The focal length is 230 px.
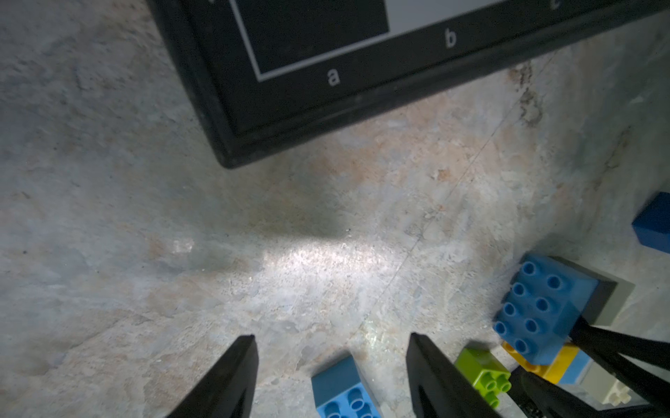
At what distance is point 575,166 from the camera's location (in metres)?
0.15

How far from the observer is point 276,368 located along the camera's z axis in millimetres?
148

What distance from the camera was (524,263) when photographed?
168 millimetres

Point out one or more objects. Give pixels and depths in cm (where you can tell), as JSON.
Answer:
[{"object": "darker blue brick", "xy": [655, 224]}, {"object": "loose blue lego brick", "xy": [344, 387], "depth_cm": 14.3}]

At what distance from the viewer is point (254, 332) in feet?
0.45

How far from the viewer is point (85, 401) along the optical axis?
0.409 feet

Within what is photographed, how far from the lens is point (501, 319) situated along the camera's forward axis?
0.591ft

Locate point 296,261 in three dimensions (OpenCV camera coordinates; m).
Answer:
(-0.019, 0.025, 0.128)

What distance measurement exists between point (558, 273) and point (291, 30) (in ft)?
0.65

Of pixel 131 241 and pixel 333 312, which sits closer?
pixel 131 241

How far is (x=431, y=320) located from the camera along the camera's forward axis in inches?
6.56

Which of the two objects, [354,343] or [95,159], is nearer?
[95,159]

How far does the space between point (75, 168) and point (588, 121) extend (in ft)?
0.88

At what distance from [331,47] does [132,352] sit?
0.16 metres

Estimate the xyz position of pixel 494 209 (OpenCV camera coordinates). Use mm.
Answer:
(104, -2, 149)

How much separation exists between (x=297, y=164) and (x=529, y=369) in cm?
22.9

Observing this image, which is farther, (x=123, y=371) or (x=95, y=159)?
(x=123, y=371)

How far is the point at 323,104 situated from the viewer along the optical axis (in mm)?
69
